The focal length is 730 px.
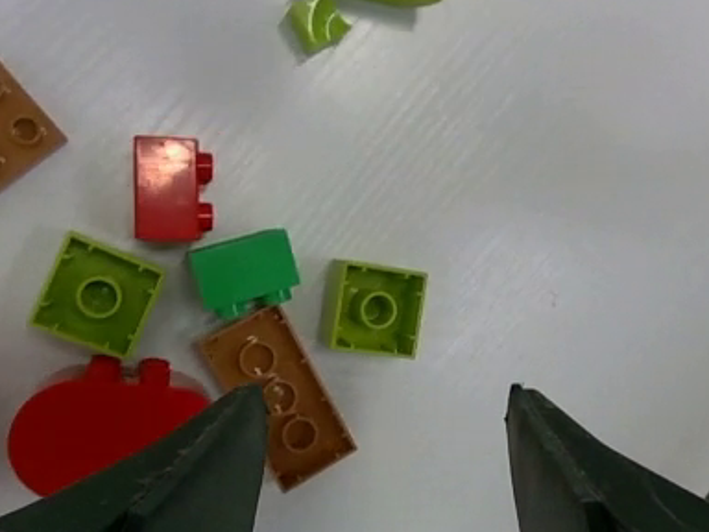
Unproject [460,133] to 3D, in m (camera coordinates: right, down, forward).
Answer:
(0.042, -0.051, 0.284)

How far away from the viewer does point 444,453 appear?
0.287 m

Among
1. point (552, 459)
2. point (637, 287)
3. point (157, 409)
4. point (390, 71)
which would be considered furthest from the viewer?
point (637, 287)

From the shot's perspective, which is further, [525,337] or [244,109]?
[525,337]

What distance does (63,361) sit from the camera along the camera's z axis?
0.252m

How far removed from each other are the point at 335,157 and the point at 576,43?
0.371 ft

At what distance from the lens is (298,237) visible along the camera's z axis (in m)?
0.270

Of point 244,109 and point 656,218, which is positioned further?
point 656,218

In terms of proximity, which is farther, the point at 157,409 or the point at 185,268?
the point at 185,268

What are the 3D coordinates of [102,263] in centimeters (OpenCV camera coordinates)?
(-8.0, -0.1, 23.8)

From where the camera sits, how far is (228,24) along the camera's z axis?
261 mm

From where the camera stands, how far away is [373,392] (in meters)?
0.279

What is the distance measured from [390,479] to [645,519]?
21.6cm

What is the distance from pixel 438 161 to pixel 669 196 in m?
0.109

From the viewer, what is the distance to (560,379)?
0.982ft

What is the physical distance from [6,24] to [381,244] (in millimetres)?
143

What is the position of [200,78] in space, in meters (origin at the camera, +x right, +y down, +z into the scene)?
(-0.053, -0.064, 0.260)

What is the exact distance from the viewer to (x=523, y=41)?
0.289m

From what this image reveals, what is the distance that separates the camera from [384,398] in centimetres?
28.0

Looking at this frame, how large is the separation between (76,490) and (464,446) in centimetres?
21.6

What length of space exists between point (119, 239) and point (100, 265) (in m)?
0.020

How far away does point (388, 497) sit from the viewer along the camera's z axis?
0.925 feet

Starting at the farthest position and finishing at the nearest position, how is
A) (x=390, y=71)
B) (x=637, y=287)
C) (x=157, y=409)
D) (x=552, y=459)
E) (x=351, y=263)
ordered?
(x=637, y=287) → (x=390, y=71) → (x=351, y=263) → (x=157, y=409) → (x=552, y=459)
